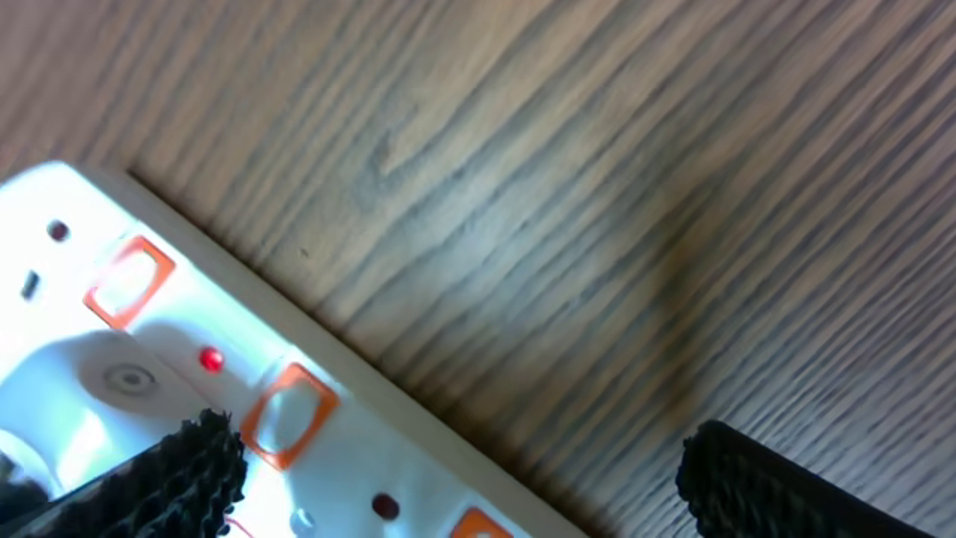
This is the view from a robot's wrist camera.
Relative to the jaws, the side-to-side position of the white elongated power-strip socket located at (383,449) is 0.8 inches to the left.
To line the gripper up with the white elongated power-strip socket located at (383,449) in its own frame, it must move 0.5 inches down.
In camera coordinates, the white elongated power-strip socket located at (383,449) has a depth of 4.4 inches.
